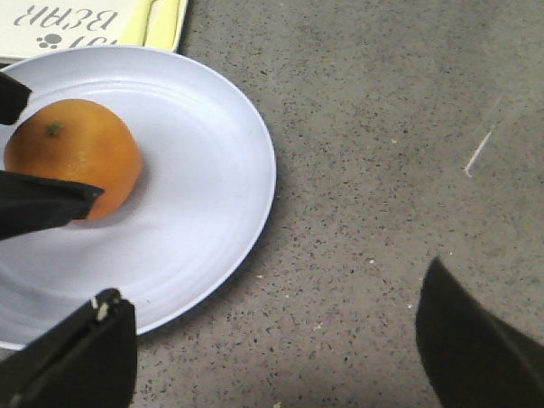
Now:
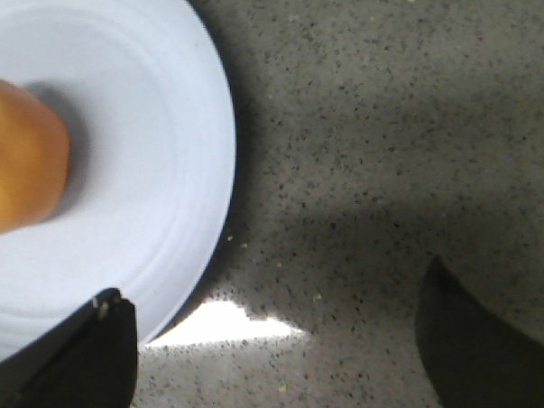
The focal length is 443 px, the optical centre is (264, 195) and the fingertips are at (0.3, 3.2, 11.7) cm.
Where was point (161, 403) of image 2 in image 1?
out of view
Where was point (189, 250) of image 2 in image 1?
[212, 269]
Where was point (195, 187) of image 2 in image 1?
[230, 222]
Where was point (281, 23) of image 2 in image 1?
[305, 138]
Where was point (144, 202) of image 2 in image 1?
[183, 229]
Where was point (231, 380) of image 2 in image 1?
[228, 393]
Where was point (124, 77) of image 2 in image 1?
[189, 144]
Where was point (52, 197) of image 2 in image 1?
[116, 201]
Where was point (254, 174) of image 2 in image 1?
[275, 227]
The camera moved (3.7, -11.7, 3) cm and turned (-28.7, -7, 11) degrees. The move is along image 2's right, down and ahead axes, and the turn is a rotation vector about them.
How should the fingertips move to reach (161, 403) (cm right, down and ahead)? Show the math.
Same point in image 1: out of view, so can't triangulate
Depth ≈ 23.1 cm
Right of the camera ≈ -5.3 cm
Down from the camera ≈ 10.7 cm
From the fingertips = (right, down, depth) − fingertips = (-5.3, 10.7, 23.1) − (0.3, 3.2, 11.7) = (-5.6, 7.5, 11.4) cm
Between the fingers? no
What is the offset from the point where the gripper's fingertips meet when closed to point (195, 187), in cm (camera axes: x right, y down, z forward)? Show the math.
Same point in image 1: (230, 222)
Lens distortion: small
Corrected for the turn = (230, 222) rotated by (28.7, 7, -11) degrees = (268, -11)
Shift in y = -11 − 187 = -198 px
Pixels from centre = -11 − 195 = -206 px
Depth = (focal length × move down − pixels from centre × move ahead) / shift = (443 × (-11.7) − (-206) × 3) / (-198) = (-5183.1 − (-618)) / (-198) = -4565.1 / (-198) = 23.1 cm
Right of the camera = (x − centre x) × depth / focal length = (195 − 264) × 23.1 / 443 = -3.6 cm
Down from the camera = (y − centre y) × depth / focal length = (187 − 195) × 23.1 / 443 = -0.4 cm
From the fingertips = (right, down, depth) − fingertips = (-3.6, -0.4, 23.1) − (0.3, 3.2, 11.7) = (-3.9, -3.6, 11.4) cm
Between the fingers? no
